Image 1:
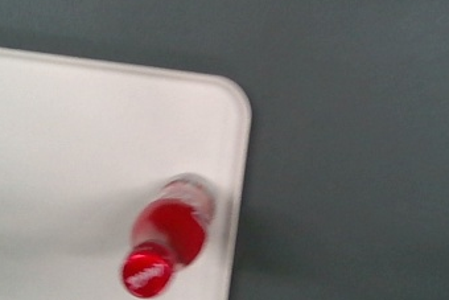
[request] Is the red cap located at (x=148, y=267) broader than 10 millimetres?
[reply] yes
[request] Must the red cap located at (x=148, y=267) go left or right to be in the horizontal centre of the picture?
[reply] right
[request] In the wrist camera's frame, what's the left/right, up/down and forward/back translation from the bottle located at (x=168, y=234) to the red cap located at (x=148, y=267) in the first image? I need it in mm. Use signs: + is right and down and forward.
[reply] -4, 11, -39
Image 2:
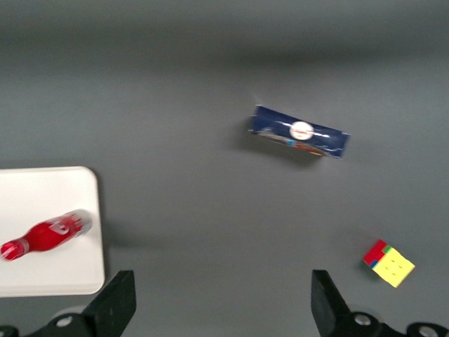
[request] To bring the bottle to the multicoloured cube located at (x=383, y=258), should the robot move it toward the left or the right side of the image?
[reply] right
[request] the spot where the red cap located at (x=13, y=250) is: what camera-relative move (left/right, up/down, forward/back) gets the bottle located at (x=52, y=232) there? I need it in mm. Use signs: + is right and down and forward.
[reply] -20, 13, -64
